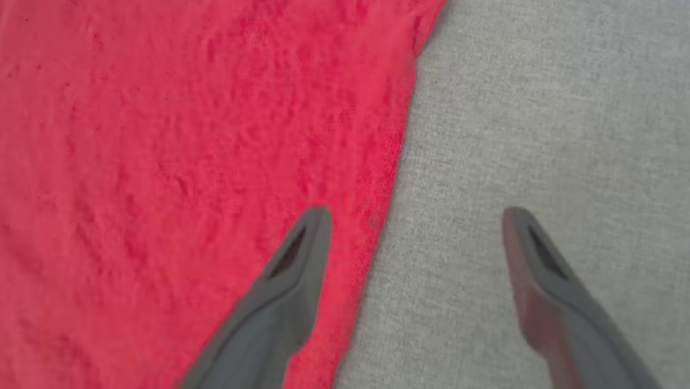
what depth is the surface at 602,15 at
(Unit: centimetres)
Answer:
approx. 22.0 centimetres
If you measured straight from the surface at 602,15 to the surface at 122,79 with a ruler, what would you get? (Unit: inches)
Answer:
approx. 10.5 inches
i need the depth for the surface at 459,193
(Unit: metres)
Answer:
approx. 0.210 metres
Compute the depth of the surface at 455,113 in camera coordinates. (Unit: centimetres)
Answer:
approx. 21.9 centimetres
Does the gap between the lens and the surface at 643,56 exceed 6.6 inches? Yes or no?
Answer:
yes
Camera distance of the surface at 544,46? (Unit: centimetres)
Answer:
approx. 22.1 centimetres
